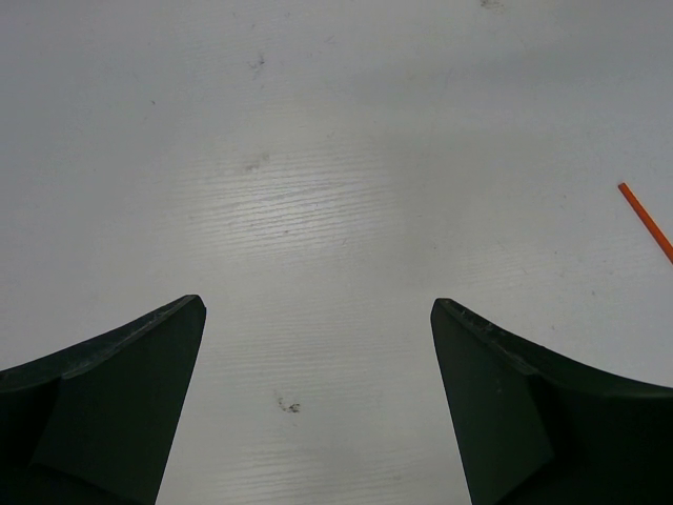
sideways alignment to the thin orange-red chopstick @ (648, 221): 24 centimeters to the right
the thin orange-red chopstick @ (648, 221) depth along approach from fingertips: 13 centimeters
